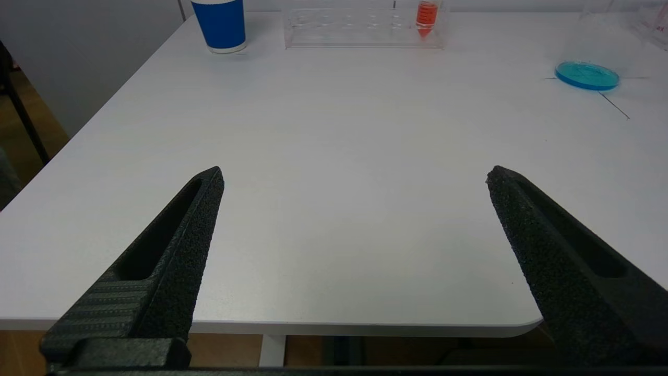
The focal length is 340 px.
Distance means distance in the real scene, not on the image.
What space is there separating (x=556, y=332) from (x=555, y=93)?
431mm

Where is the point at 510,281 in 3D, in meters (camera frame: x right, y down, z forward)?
(0.124, 0.066, 0.229)

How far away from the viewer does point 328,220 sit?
0.888 ft

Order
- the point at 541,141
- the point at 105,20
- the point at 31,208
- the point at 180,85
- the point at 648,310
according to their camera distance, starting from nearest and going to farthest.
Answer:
1. the point at 648,310
2. the point at 31,208
3. the point at 541,141
4. the point at 180,85
5. the point at 105,20

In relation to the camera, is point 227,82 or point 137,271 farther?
point 227,82

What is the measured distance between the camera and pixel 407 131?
35.8 cm

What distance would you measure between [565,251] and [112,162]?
366 millimetres

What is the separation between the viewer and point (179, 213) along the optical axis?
0.095 m

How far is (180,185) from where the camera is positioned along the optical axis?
301mm

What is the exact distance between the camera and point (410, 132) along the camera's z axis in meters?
0.357

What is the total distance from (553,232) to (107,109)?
1.506 ft

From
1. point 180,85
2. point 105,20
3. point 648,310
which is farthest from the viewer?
point 105,20

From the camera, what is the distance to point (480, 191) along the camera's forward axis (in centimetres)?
29.3

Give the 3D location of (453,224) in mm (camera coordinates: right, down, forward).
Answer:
(97, 31, 267)

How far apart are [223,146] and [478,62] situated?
0.380m

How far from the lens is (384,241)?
25.5cm

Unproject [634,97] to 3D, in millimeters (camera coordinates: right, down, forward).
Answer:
(370, -106, 406)

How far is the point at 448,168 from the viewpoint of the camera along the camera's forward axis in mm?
314

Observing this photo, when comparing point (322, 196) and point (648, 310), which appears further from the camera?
point (322, 196)

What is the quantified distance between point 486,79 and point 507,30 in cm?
20.4

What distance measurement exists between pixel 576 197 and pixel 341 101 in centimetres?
25.7

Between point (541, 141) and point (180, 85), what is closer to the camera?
point (541, 141)

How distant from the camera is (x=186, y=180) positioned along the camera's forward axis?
306 millimetres
